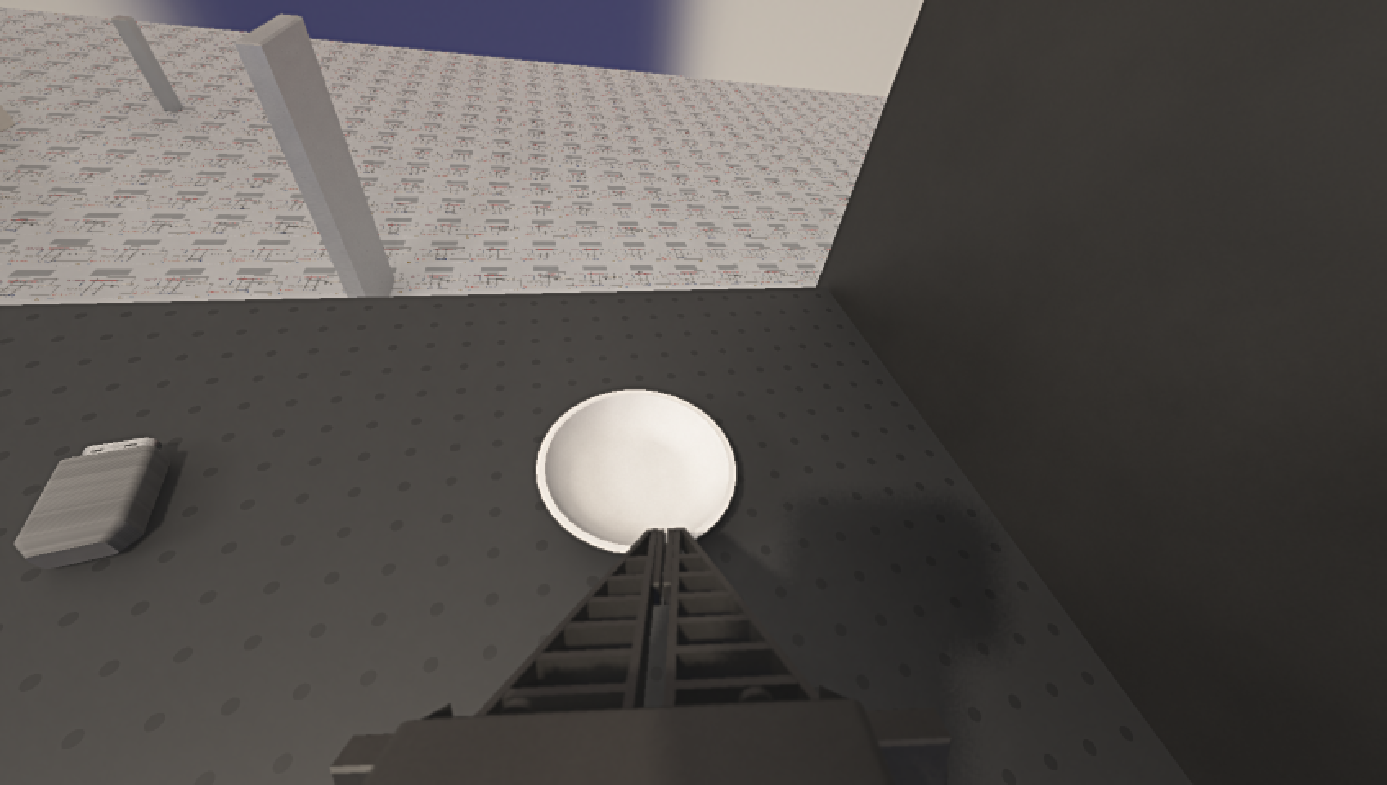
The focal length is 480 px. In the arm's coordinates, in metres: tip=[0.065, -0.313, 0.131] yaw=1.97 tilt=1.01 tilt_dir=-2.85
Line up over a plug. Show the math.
Plug: at (94, 504)
Where the gripper would land if lowered straight down: (654, 593)
Gap right in the image ~ -0.190 m
Gap up in the image ~ 0.020 m
Image right, in the arm's axes = (cos(yaw), sin(yaw)) = (cos(1.97), sin(1.97)) = (-0.389, 0.921)
Image up, in the arm's axes = (-sin(yaw), cos(yaw)) = (-0.921, -0.389)
Move = gap right * image right + gap up * image up = -0.190 * (-0.389, 0.921) + 0.020 * (-0.921, -0.389) = (0.055, -0.183) m
Target = tip + move = (0.065, -0.313) + (0.055, -0.183) = (0.120, -0.496) m
Length of the move = sqrt(0.055**2 + (-0.183)**2) = 0.191 m
Lined up to begin with (within 0.02 m)? 0.191 >= 0.02, so no
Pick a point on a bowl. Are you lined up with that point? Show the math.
Bowl: at (635, 468)
Where the gripper would land if lowered straight down: (654, 593)
Gap right in the image ~ -0.010 m
Gap up in the image ~ 0.053 m
Image right, in the arm's axes = (cos(yaw), sin(yaw)) = (cos(1.97), sin(1.97)) = (-0.389, 0.921)
Image up, in the arm's axes = (-sin(yaw), cos(yaw)) = (-0.921, -0.389)
Move = gap right * image right + gap up * image up = -0.010 * (-0.389, 0.921) + 0.053 * (-0.921, -0.389) = (-0.045, -0.030) m
Target = tip + move = (0.065, -0.313) + (-0.045, -0.030) = (0.020, -0.343) m
Length of the move = sqrt((-0.045)**2 + (-0.030)**2) = 0.054 m
Lined up (within 0.02 m)? 0.054 >= 0.02, so no
